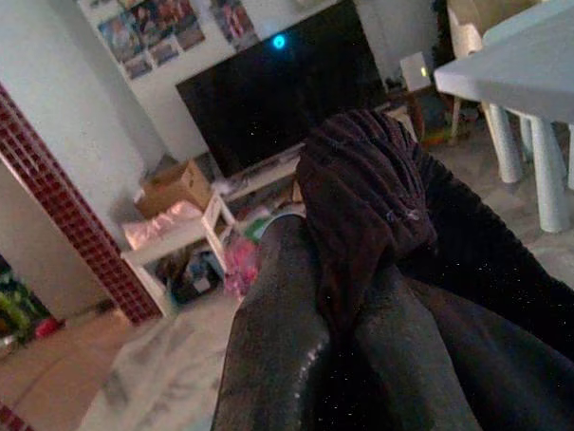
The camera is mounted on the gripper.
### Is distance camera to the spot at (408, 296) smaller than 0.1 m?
yes

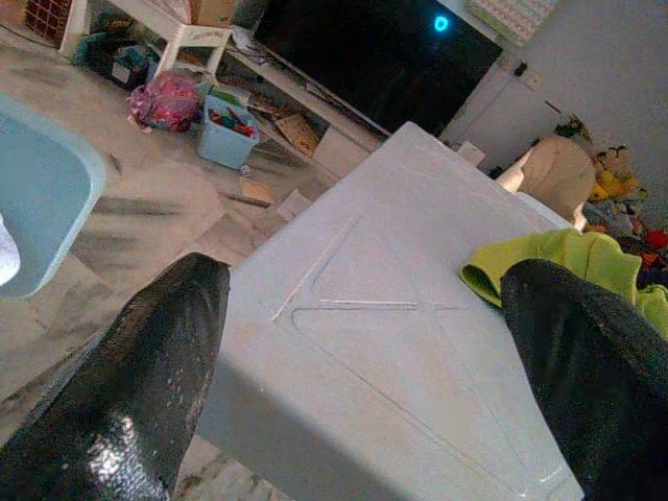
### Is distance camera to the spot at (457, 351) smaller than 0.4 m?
yes

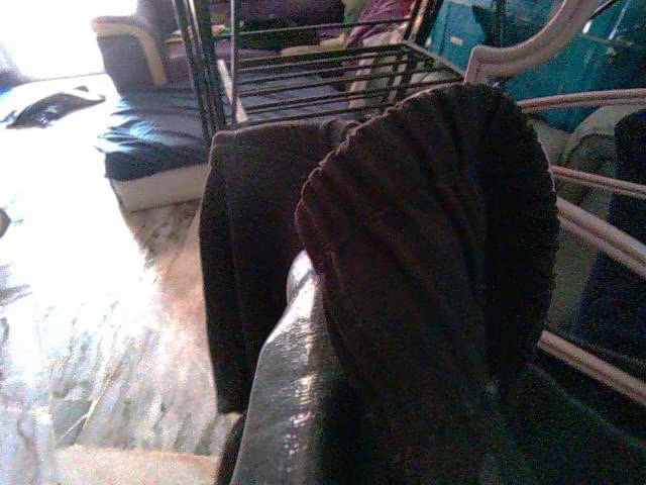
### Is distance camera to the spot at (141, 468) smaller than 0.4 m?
no

